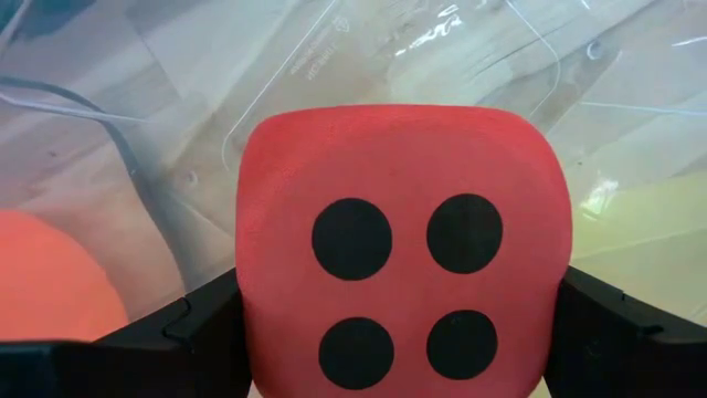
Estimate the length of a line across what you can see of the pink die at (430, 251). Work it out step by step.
Real span ≈ 7.2 cm
Opposite edges: (236, 251), (570, 251)
Span in the image = 570 − 236 = 334 px
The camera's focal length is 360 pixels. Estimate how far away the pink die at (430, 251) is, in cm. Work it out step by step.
Distance from the camera = focal length × real span / span in the image = 360 × 7.2 / 334 = 7.8 cm
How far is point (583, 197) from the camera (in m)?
0.171
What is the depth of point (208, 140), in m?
0.159
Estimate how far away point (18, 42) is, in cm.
14.5
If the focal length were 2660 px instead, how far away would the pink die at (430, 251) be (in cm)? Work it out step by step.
Distance from the camera = focal length × real span / span in the image = 2660 × 7.2 / 334 = 57.3 cm
